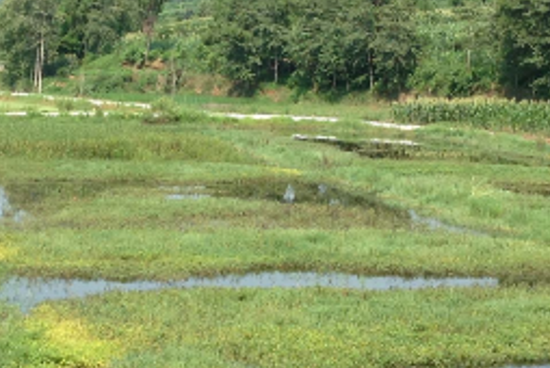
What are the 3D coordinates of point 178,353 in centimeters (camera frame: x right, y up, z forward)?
(-101, -178, 1018)

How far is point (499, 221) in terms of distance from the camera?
757 inches

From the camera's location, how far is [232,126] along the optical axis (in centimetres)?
3772

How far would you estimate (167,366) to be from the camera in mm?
9801

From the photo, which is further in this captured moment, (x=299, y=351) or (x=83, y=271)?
(x=83, y=271)

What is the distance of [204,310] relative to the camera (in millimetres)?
11926

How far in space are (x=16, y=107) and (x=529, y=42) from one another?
829 inches

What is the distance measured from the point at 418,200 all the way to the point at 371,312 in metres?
9.81

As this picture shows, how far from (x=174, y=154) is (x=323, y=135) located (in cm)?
972

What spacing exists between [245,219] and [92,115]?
70.0 ft

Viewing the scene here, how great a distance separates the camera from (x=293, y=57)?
49.4 m

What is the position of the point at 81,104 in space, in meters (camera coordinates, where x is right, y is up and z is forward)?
(-8.27, 3.36, 41.90)

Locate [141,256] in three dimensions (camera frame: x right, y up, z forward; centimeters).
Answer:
(-204, -111, 1494)

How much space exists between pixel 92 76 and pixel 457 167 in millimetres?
32296

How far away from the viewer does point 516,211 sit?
1937 cm

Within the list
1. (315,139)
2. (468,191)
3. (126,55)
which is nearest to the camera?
(468,191)

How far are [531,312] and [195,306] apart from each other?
423 centimetres

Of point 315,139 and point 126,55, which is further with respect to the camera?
point 126,55

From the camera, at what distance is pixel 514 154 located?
104 ft

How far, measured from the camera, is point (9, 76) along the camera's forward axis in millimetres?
56645

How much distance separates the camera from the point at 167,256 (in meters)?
15.0

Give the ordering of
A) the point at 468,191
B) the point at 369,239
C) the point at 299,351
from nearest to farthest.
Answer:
the point at 299,351, the point at 369,239, the point at 468,191
